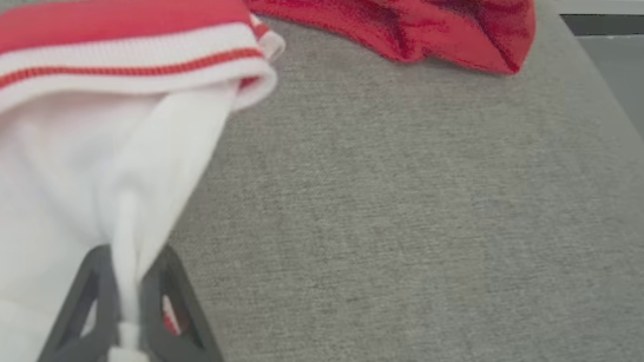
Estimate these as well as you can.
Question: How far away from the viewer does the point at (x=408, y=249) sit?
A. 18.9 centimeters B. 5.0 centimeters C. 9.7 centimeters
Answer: A

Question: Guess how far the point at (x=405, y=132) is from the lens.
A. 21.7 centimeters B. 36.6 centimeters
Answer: A

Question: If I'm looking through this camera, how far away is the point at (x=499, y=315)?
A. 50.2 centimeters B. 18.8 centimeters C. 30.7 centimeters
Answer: B

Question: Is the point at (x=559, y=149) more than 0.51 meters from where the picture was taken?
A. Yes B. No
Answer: B

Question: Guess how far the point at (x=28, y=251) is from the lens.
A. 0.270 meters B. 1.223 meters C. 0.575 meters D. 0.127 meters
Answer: D

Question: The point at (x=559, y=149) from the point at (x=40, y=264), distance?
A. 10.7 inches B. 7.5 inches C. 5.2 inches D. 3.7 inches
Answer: B

